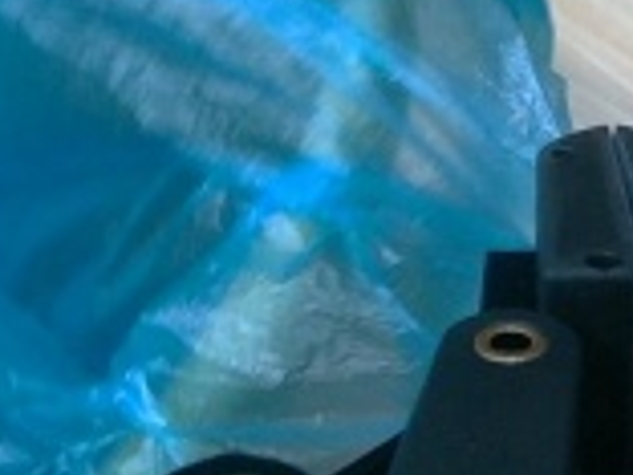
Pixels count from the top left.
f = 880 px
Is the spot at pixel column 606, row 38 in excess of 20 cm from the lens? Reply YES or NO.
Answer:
YES
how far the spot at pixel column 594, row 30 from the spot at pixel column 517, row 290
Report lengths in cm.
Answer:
about 28.7 cm
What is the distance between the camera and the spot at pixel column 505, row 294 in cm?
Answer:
about 9.1 cm
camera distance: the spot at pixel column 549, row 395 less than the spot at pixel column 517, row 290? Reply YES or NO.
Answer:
YES
